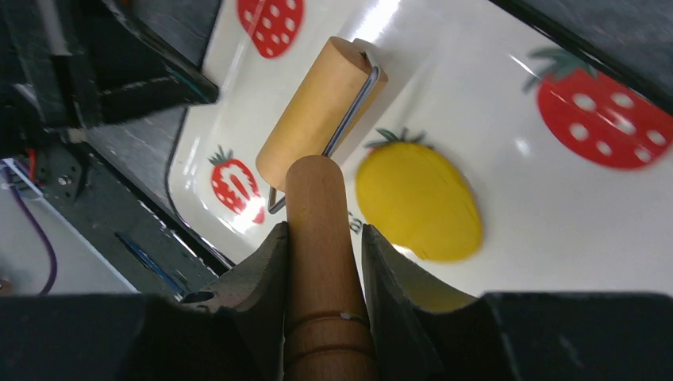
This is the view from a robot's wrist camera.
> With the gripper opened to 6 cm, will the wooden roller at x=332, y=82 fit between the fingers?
Yes
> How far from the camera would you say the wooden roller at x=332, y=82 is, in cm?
17.7 cm
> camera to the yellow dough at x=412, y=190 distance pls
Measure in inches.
8.4 in
